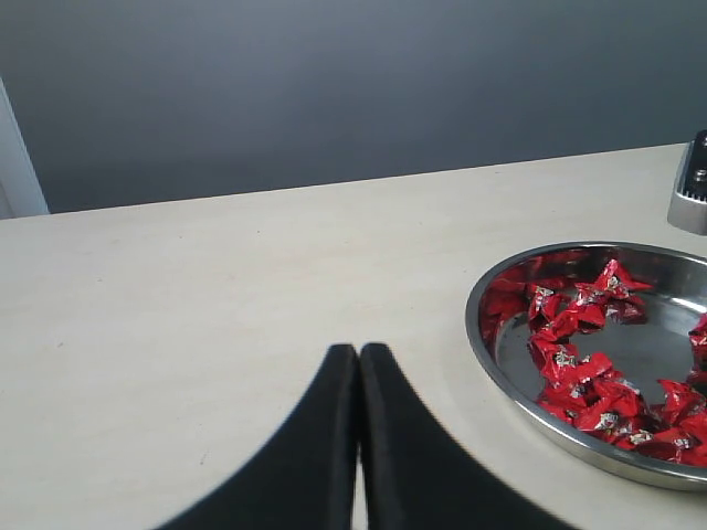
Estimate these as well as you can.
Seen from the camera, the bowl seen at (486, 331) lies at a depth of 16.4 in.
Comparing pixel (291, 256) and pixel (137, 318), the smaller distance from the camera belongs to pixel (137, 318).
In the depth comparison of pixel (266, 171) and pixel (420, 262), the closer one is pixel (420, 262).
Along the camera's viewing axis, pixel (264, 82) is 34.3 in out.
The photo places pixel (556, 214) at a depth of 24.5 in.
